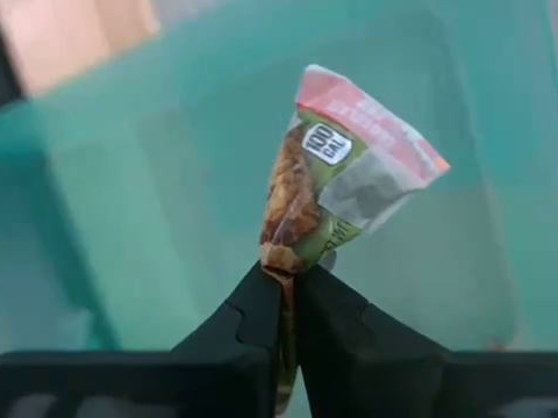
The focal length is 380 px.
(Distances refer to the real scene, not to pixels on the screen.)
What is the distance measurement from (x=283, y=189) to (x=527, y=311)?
0.469 feet

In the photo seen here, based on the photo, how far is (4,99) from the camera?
8.32 inches

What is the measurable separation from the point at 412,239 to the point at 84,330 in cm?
19.9

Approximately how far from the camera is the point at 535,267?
0.17 m

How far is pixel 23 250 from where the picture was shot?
0.20 meters

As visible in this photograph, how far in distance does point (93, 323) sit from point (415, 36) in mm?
237

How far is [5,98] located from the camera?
0.21m

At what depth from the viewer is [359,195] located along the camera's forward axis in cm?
8.8

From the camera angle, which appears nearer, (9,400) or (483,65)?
(9,400)

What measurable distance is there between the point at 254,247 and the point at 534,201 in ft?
0.41

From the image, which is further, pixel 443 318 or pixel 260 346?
pixel 443 318

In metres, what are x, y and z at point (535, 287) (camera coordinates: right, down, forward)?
(0.109, 0.033, 0.167)

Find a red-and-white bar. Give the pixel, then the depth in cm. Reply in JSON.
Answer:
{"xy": [340, 174], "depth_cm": 8.7}

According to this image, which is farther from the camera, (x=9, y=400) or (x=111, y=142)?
(x=111, y=142)

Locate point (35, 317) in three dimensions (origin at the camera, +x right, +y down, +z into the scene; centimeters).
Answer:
(-13.8, 6.2, 20.3)

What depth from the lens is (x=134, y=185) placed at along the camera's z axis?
0.21 metres

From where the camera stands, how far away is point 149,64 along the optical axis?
186mm

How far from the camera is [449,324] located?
0.18 metres
